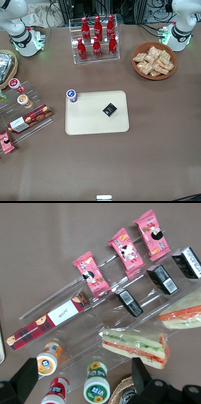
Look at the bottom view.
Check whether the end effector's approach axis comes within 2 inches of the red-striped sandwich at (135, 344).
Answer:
No
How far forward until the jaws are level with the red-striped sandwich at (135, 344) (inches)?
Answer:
6.3 inches
